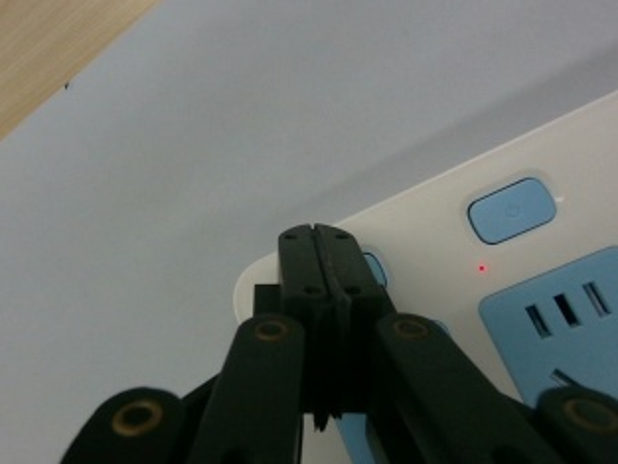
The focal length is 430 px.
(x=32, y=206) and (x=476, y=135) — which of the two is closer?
(x=476, y=135)

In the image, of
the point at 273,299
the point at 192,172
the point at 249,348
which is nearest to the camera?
the point at 249,348

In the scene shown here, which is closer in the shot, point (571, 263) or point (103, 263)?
point (571, 263)

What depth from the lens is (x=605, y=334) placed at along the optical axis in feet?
0.319

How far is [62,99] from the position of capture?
0.573ft

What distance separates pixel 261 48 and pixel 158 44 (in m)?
0.044

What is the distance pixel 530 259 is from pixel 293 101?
9.2cm

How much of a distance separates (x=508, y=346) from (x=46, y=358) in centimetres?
16.2

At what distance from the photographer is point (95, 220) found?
164 millimetres

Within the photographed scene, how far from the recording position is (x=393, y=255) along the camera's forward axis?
109 millimetres

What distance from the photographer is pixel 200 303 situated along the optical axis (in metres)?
0.150

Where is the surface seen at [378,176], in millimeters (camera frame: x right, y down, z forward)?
(22, -18, 142)

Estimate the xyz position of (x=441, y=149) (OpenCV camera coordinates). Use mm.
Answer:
(42, -26, 139)

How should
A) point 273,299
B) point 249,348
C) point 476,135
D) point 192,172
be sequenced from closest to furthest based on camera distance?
point 249,348 → point 273,299 → point 476,135 → point 192,172

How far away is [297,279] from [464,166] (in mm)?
53

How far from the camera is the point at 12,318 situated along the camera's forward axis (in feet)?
0.547

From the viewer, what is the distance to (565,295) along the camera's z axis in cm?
10.0

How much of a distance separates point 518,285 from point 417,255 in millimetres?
23

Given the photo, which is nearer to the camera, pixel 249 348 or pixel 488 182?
pixel 249 348

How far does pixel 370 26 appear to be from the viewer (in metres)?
0.149

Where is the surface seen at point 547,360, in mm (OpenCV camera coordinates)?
(53, 29, 99)

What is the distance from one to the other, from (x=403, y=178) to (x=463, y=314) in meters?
0.052

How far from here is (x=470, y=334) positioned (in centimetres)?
10.3
